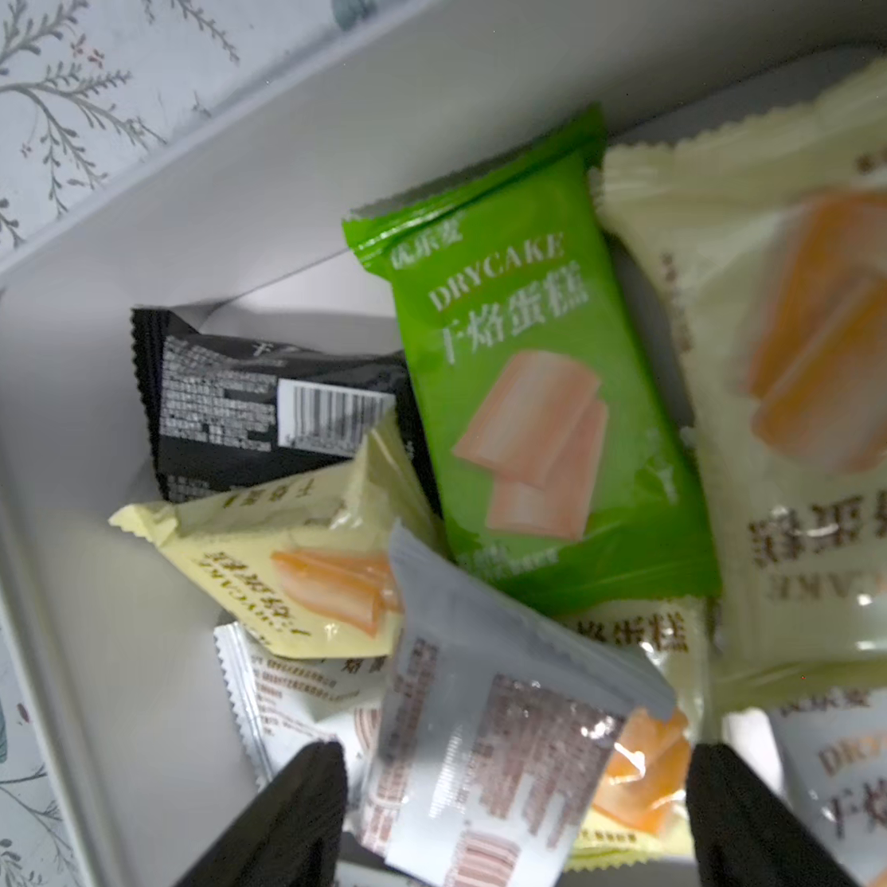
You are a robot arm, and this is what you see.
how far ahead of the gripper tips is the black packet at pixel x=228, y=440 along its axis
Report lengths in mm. 52 mm.
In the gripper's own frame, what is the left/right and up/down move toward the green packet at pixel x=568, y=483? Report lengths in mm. Right by 8 mm, up by 42 mm.
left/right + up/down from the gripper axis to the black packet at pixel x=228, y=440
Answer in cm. Left by 7.0 cm, up by 3.6 cm.
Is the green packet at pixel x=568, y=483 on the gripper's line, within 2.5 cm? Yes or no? No.
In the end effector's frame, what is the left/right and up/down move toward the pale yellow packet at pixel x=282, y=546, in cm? Left by 5.0 cm, up by 2.5 cm.
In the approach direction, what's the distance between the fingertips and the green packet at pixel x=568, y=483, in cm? 2.2 cm.
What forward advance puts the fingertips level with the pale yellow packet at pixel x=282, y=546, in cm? 2.9 cm.
